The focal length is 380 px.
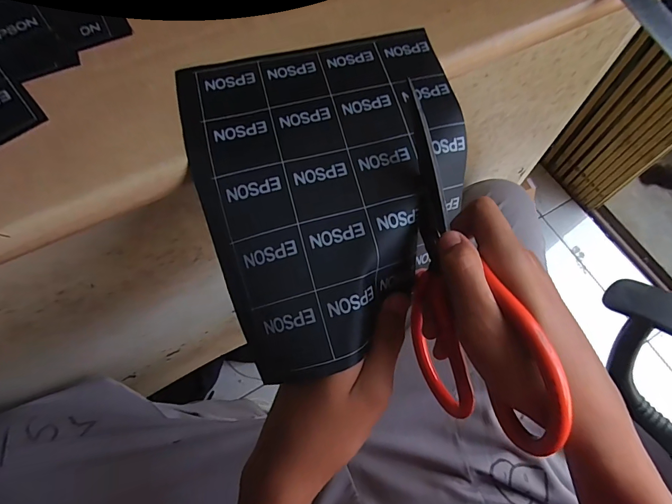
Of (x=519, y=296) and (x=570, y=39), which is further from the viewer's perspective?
(x=570, y=39)

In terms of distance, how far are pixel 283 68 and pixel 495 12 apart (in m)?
0.163

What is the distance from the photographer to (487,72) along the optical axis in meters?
0.326

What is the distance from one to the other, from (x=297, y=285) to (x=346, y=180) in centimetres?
6.9

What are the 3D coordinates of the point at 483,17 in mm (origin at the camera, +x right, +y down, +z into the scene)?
(109, -173, 272)

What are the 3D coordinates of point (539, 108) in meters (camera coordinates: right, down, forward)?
(0.244, -0.172, 0.436)

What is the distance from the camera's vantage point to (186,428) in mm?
422

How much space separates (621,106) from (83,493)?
1.115 m

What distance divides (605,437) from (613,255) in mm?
1006

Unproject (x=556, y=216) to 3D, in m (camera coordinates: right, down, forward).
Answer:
(0.618, -0.100, 1.010)

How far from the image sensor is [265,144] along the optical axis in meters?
0.239

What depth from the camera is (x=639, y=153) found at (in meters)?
0.812

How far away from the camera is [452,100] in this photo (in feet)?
0.800

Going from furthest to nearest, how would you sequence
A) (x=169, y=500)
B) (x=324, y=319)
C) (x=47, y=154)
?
(x=169, y=500) → (x=47, y=154) → (x=324, y=319)

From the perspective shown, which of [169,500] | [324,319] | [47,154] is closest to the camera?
[324,319]

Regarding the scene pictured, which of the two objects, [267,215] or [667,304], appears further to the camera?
[667,304]

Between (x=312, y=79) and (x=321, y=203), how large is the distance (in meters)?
0.088

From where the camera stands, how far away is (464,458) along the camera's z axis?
0.338 meters

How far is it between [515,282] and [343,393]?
111mm

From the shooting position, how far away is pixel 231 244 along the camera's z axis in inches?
9.02

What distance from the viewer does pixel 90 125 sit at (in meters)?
0.247

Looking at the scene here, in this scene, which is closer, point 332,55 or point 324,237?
point 324,237

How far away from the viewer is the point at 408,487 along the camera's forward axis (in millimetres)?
335
